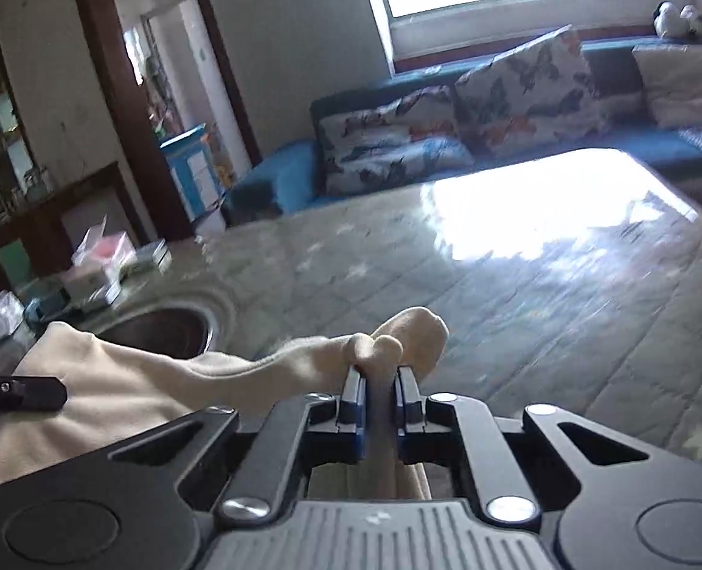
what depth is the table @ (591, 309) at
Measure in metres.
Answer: About 0.284 metres
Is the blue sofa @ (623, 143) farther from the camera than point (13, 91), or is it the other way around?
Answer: Point (13, 91)
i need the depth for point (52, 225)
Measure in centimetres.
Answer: About 213.8 centimetres
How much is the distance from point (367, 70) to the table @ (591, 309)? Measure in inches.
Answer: About 80.0 inches
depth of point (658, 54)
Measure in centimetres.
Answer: About 149.1 centimetres
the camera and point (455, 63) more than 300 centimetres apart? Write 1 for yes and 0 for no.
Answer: 0
